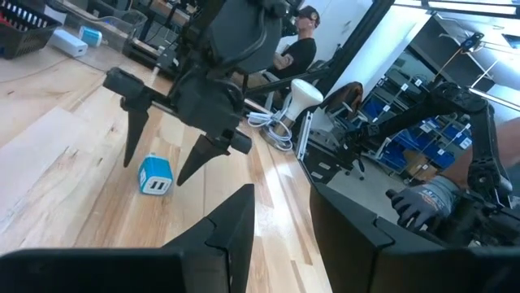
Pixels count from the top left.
Question: Is a rightward sweep from the image centre the one that risks meeting the blue block at <156, 176>?
Answer: no

Question: If someone looks at this photo as it is, which side, right or left, should they search for the blue block at <156, 176>?
Answer: left

